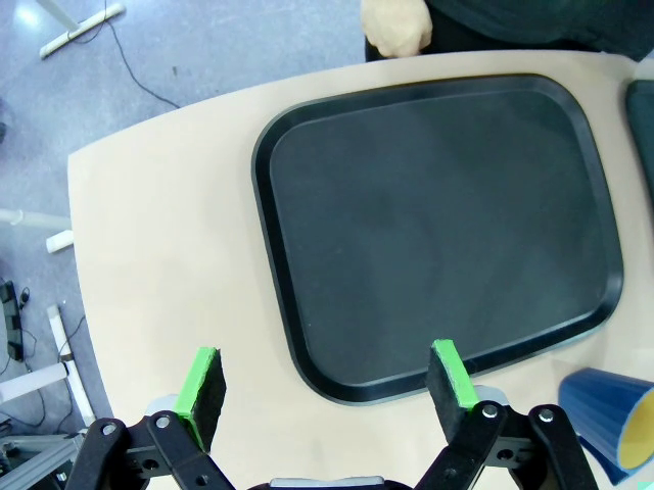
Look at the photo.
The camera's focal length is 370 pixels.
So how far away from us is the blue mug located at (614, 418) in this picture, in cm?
Maybe 20.8cm.
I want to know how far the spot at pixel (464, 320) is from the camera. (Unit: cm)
Its depth is about 30.8cm.
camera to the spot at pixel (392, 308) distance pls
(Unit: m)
Depth: 0.309m.
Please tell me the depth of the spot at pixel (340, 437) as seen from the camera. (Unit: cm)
Maybe 30.7cm.
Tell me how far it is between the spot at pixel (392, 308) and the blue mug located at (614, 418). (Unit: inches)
Somewhere around 8.6in.
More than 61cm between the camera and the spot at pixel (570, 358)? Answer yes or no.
no
